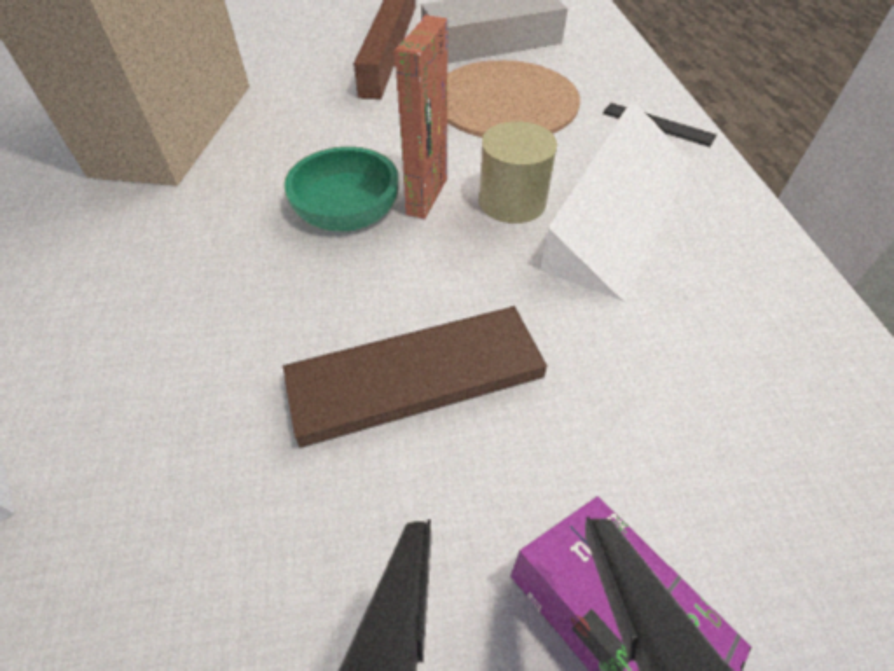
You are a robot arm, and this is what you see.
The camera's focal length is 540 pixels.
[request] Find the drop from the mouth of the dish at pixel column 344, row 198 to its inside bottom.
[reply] About 0.5 in
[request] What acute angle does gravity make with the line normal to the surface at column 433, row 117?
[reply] About 90°
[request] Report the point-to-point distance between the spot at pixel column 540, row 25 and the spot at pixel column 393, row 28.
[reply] About 4.3 in
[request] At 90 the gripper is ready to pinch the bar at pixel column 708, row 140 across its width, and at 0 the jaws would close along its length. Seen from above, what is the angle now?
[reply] About 33°
